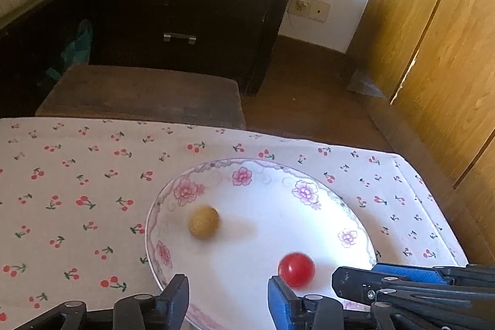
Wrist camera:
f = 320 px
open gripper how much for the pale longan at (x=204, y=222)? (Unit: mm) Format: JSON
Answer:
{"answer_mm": 27}
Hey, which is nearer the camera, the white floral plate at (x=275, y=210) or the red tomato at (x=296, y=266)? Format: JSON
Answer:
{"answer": "red tomato"}
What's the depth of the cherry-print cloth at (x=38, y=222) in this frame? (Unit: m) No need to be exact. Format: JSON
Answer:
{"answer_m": 0.24}
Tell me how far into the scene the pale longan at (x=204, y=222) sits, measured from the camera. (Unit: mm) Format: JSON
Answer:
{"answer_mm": 253}
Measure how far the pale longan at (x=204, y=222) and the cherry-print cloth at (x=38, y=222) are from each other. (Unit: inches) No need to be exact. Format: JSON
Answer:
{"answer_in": 6}
